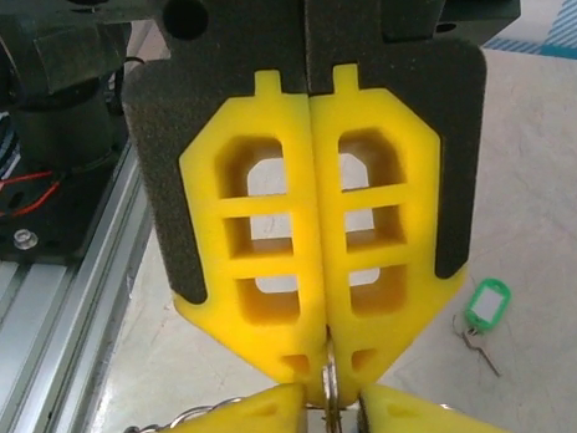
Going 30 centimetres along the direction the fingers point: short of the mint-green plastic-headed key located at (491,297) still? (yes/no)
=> no
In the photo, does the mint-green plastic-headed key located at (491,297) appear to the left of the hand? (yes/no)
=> no
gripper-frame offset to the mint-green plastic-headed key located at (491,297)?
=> right: 11.0 centimetres; down: 12.0 centimetres; forward: 21.1 centimetres
